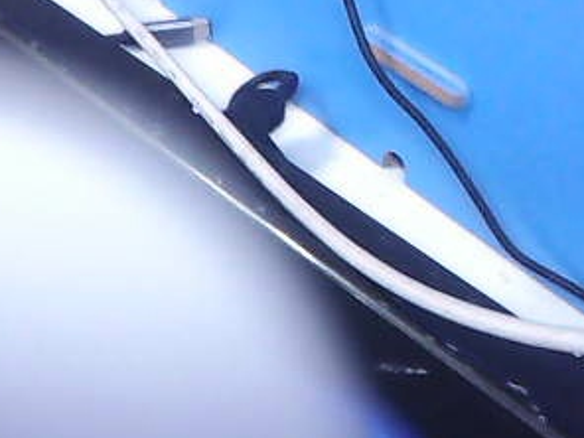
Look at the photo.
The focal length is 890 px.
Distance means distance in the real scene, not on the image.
| range pixel <397, 113> to pixel <294, 16> | 0.050 meters. |
| range pixel <265, 279> to pixel <468, 435> | 0.067 meters. |
| range pixel <198, 373> to pixel <40, 218> | 0.070 meters. |
| closer to camera (pixel <265, 279> vs pixel <397, 113>) | Pixel <265, 279>. |
| range to pixel <294, 16> | 0.310 meters. |
| lens-to-pixel <468, 435> distance | 0.221 meters. |
